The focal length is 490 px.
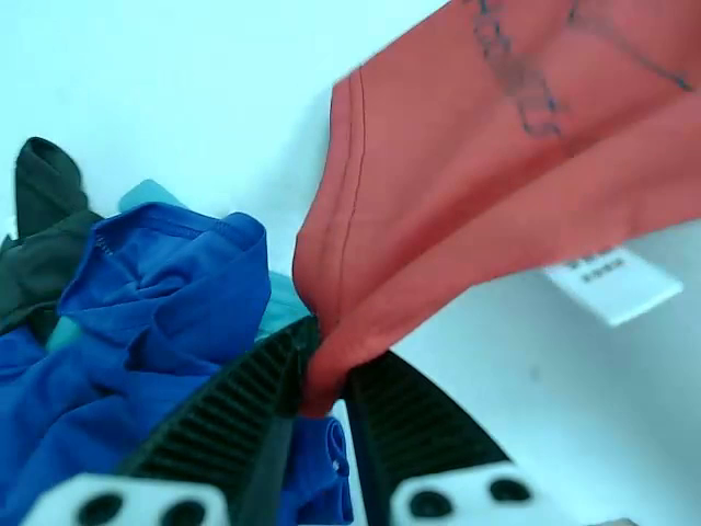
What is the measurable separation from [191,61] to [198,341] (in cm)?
17.9

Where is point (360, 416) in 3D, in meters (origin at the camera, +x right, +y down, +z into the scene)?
(0.002, 0.031, 0.100)

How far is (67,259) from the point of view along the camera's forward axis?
0.999ft

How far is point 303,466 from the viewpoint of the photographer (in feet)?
0.872

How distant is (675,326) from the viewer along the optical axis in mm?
246

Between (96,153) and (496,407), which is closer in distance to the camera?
(496,407)

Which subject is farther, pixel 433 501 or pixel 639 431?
pixel 639 431

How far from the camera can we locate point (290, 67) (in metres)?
0.296

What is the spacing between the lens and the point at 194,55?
31.2 cm

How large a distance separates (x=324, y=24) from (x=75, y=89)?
0.582 feet

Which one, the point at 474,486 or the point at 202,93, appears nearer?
the point at 474,486

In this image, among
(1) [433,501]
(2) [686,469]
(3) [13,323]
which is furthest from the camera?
(3) [13,323]

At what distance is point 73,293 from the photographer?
0.284m

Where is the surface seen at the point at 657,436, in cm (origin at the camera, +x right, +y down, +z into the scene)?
(15.3, 8.6, 24.7)

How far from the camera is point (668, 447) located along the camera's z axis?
245 mm

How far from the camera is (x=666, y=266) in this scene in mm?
246

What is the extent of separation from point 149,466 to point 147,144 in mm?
280

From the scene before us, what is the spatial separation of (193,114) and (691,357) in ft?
1.011

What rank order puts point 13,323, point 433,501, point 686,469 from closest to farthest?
point 433,501 → point 686,469 → point 13,323

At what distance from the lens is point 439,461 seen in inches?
3.34

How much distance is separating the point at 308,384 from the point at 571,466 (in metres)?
0.197

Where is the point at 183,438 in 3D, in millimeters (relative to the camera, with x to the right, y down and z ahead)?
(-29, 31, 87)

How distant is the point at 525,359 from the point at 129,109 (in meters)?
0.287
